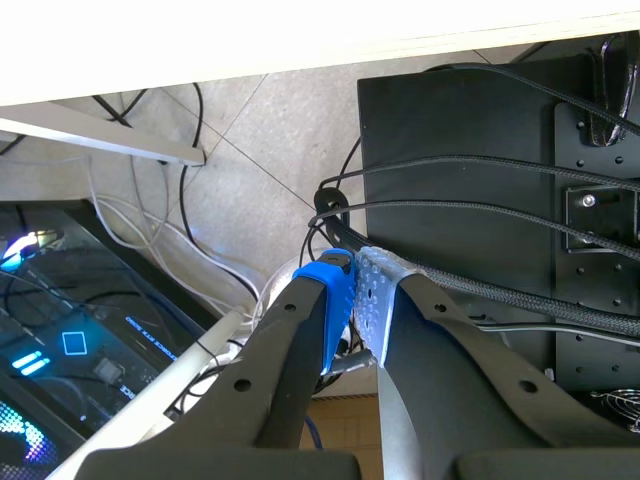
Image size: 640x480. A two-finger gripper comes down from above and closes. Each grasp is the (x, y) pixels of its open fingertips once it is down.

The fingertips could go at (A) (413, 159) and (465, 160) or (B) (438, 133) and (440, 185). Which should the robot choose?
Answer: B

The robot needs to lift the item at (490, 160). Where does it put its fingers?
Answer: [[464, 175], [468, 144]]

